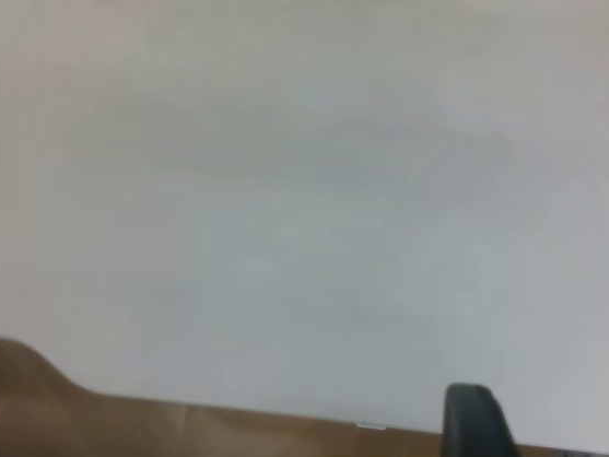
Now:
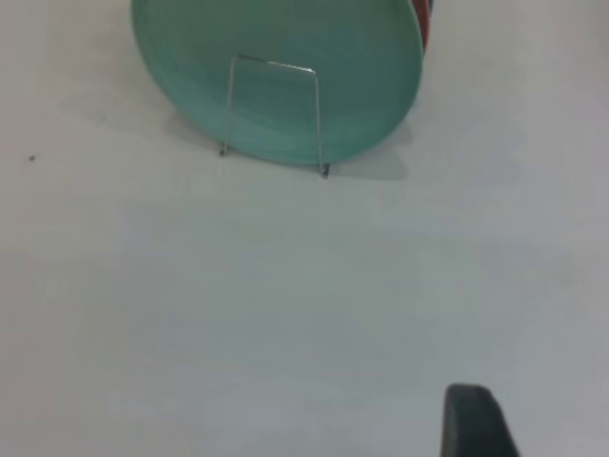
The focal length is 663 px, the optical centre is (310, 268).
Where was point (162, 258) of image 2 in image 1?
[152, 89]
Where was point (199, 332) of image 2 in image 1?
[198, 179]
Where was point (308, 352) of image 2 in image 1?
[319, 203]
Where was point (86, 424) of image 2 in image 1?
[80, 278]
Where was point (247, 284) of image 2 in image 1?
[250, 123]
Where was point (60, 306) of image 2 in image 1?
[41, 145]
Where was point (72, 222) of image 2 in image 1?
[46, 41]
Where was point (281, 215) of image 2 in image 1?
[290, 37]
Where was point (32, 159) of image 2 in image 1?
out of view
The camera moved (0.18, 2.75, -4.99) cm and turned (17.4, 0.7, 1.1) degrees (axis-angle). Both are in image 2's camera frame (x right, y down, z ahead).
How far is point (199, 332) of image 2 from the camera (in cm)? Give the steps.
Same point in image 1: (198, 179)
Lens distortion: small
With the camera's turn undone = (198, 179) rotated by (-17.4, -0.7, -1.1) degrees = (189, 384)
Parallax in y = 384 - 332 = 52 px
Pixels from centre = 384 - 268 = 116 px
Depth = (focal length × move down - pixels from centre × move ahead) / parallax = (663 × 2.75 - 116 × (-4.99)) / 52 = (1823.25 - (-578.84)) / 52 = 2402.09 / 52 = 46.2 cm
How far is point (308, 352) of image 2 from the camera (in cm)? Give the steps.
Same point in image 1: (319, 203)
Lens distortion: small
With the camera's turn undone = (319, 203) rotated by (-17.4, -0.7, -1.1) degrees = (312, 406)
Parallax in y = 406 - 352 = 54 px
Pixels from centre = 406 - 268 = 138 px
Depth = (focal length × move down - pixels from centre × move ahead) / parallax = (663 × 2.75 - 138 × (-4.99)) / 54 = (1823.25 - (-688.62)) / 54 = 2511.87 / 54 = 46.5 cm
